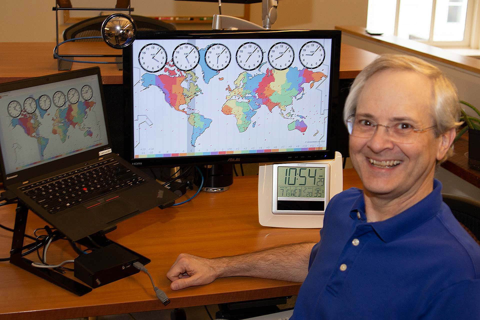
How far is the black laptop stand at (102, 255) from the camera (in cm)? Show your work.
Edges: (15, 209), (150, 261)
True span ≈ 33.8 cm
Span in pixels = √((150 − 15)² + (261 − 209)²) = 145 px
Focal length ≈ 490 px
Depth = focal length × true span ÷ span in pixels = 490 × 33.8 ÷ 145 = 114.2 cm
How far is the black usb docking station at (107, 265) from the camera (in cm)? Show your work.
Edges: (74, 277), (138, 254)
True span ≈ 15.4 cm
Span in pixels = √((138 − 74)² + (277 − 254)²) = 68 px
Depth = focal length × true span ÷ span in pixels = 490 × 15.4 ÷ 68 = 111.0 cm
